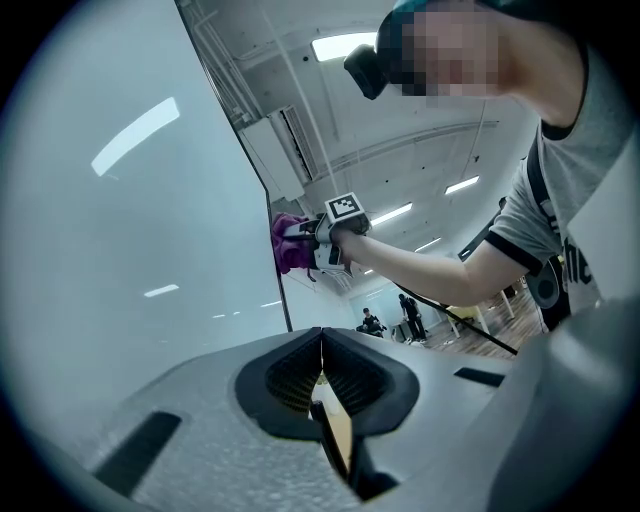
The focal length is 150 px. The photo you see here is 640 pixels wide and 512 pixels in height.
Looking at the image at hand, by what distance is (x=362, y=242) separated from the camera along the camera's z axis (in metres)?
0.282

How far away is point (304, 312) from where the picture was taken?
6.689 ft

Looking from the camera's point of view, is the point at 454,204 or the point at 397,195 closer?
the point at 397,195

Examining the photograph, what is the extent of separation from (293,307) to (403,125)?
10.723 ft

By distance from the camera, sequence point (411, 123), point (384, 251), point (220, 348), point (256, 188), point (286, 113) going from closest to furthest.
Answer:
point (220, 348)
point (384, 251)
point (256, 188)
point (286, 113)
point (411, 123)

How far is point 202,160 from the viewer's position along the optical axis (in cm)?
15.7

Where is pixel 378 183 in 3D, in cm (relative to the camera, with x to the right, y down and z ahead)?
(122.9, -145.7, 291.7)

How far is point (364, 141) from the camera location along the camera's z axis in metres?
2.034

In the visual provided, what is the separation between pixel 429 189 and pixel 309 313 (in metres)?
4.289

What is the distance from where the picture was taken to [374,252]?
0.905 feet

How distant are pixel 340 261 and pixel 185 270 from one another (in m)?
0.238

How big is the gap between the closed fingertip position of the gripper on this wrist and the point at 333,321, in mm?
3387

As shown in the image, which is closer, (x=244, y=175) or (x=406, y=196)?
(x=244, y=175)

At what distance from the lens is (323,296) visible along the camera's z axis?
3.258m

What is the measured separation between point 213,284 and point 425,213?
5731 millimetres

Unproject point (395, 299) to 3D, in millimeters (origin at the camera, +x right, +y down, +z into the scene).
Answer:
(2372, 1485, 4372)

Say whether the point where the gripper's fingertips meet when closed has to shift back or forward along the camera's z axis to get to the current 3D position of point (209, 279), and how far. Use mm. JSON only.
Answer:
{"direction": "forward", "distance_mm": 22}

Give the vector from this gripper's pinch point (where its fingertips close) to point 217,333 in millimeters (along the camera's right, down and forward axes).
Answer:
(-103, 22, 5)

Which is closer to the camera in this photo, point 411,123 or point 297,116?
point 297,116

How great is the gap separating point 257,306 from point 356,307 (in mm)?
5028

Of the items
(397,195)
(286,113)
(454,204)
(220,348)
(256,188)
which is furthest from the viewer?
(454,204)

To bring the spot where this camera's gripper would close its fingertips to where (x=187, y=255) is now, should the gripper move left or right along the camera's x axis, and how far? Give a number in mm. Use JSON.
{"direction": "left", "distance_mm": 128}

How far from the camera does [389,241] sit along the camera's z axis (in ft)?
17.118

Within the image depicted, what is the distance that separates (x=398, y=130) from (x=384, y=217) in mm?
1602

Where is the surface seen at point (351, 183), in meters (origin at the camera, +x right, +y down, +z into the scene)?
(0.609, -1.344, 2.764)

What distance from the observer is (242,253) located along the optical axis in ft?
0.703

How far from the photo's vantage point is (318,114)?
61.44 inches
